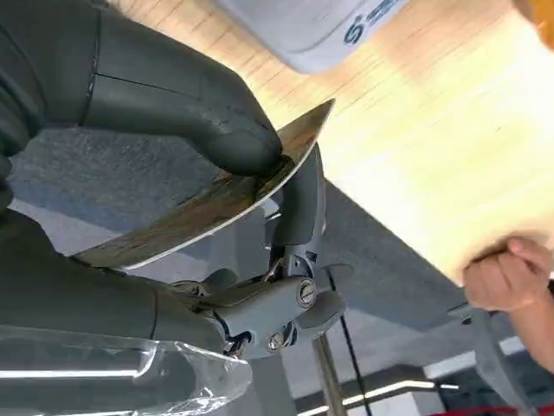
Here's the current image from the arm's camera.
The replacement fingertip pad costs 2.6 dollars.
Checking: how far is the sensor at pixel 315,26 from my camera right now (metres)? 0.16m.
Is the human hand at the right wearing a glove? No, the hand is bare.
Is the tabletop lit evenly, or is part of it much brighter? Part of the tabletop is much brighter, looking washed out toward the right.
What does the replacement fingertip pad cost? The replacement fingertip pad costs 2.6 dollars.
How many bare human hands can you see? One.
